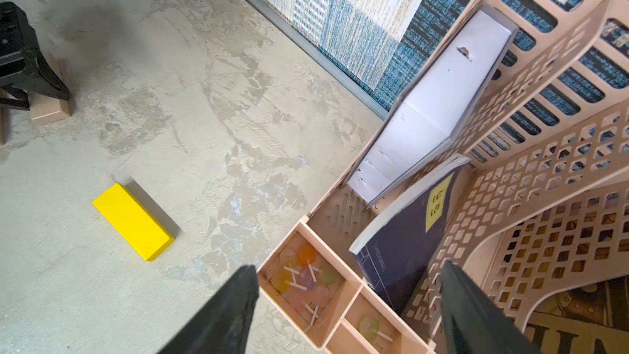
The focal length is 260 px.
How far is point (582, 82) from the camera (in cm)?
26.2
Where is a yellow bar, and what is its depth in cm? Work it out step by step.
Position in the image: (146, 235)
Edge pixels: (103, 192), (162, 251)
Size in the image = √((162 − 103)² + (251 − 192)²) = 83 px
Actual size ≈ 9.5 cm
Distance from the camera = focal length × actual size ÷ size in the image = 260 × 9.5 ÷ 83 = 29.8 cm
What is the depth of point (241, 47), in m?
0.44
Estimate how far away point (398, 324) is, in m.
0.26
